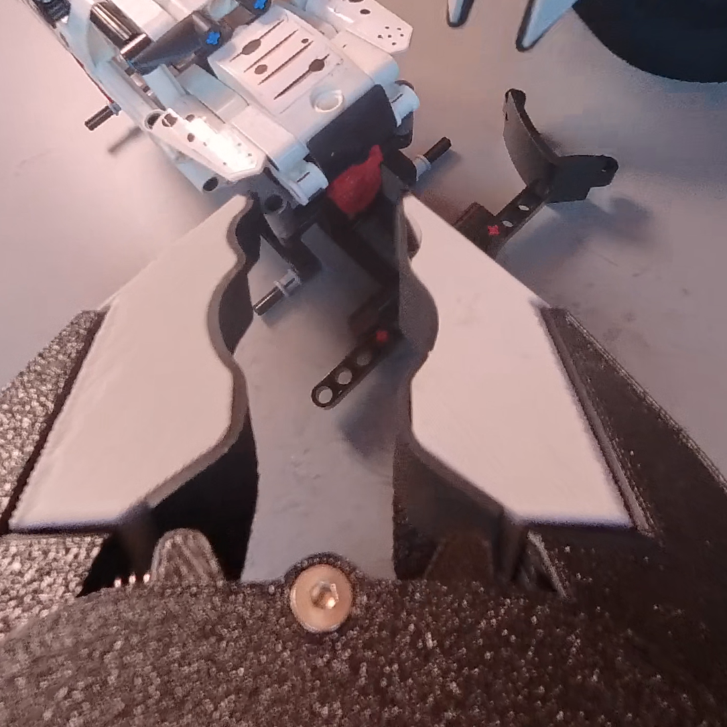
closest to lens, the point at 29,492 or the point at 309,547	the point at 29,492
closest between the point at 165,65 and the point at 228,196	the point at 165,65
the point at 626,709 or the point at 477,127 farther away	the point at 477,127
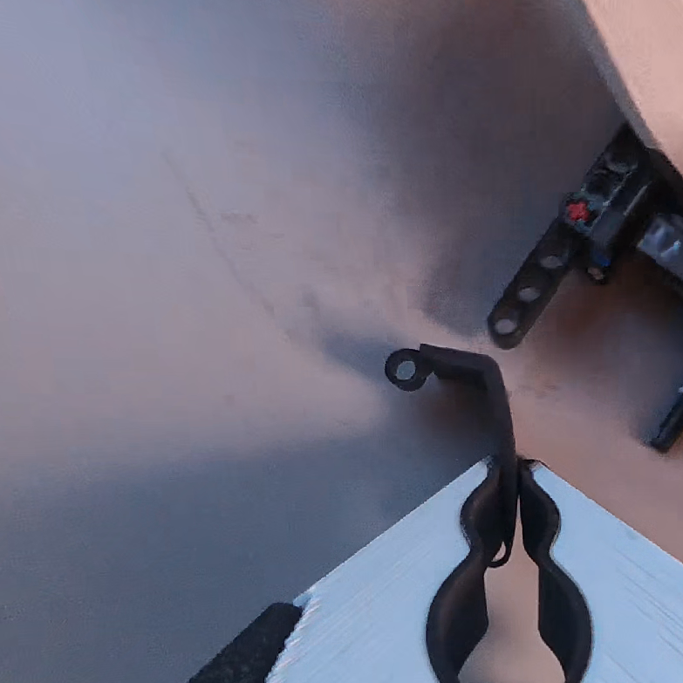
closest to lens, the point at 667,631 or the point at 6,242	the point at 667,631
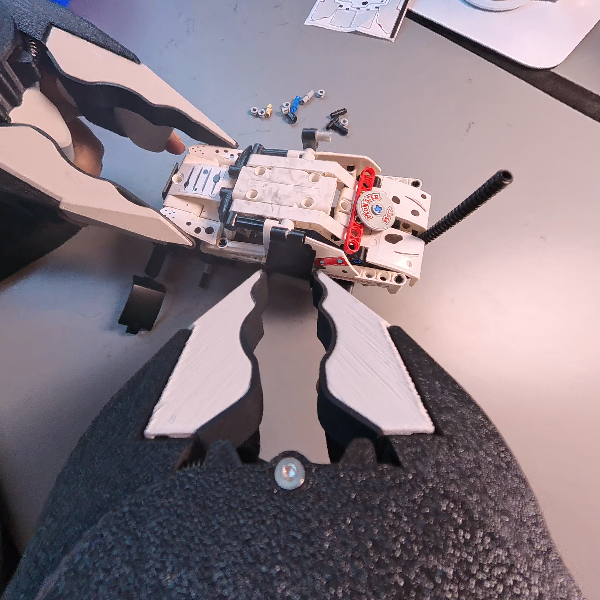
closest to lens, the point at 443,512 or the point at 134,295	the point at 443,512
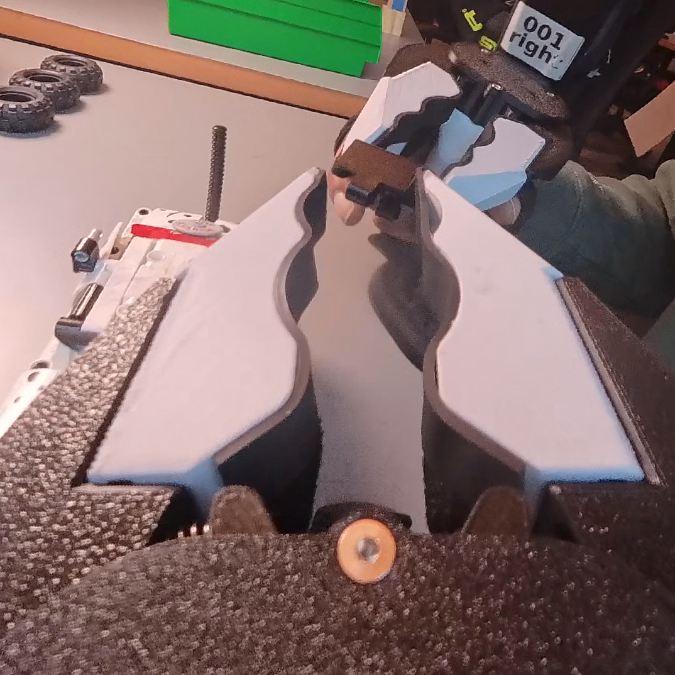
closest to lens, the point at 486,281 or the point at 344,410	the point at 486,281
